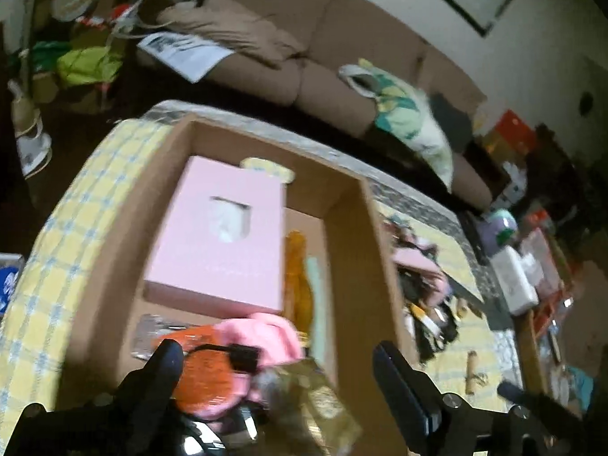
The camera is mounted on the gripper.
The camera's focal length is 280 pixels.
Before I do anything, I need to know how wide the pink carton at [217, 240] is.
Answer:
11.7 centimeters
From the blurred amber bottle at [323, 410], how far is the open cardboard box at [373, 267]?
Answer:
14.9 centimeters
At what distance from the camera does the blurred amber bottle at [323, 410] appear?
Answer:
16.4 centimeters
Depth to the pink carton at [217, 240], please.
Answer:
24.5 centimeters
